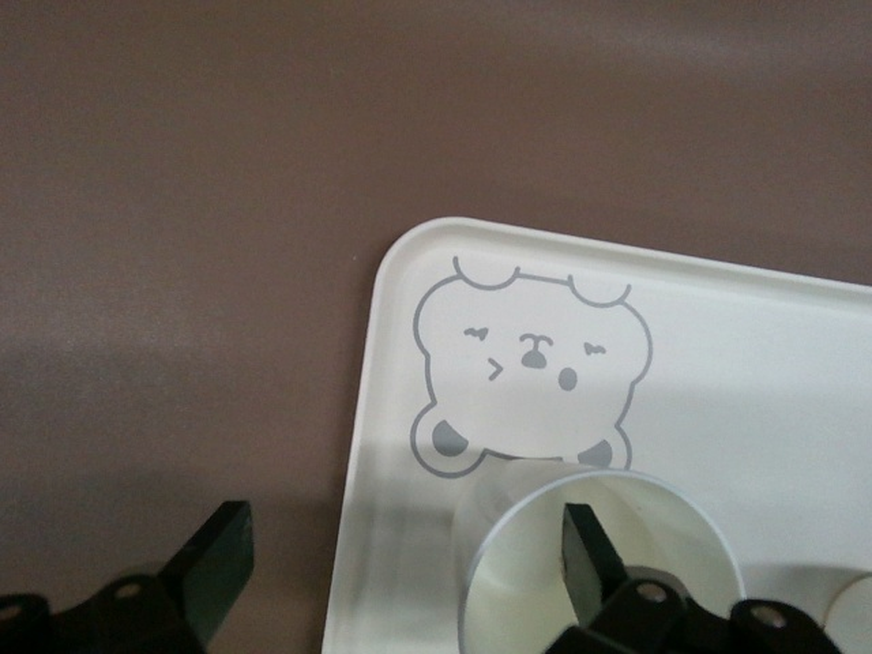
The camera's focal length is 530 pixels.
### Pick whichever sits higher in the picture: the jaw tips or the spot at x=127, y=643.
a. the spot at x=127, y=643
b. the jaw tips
b.

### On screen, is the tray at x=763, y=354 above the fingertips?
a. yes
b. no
a.

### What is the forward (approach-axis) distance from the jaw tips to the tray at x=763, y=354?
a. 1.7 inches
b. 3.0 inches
b.

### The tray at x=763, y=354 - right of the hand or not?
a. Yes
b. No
a.

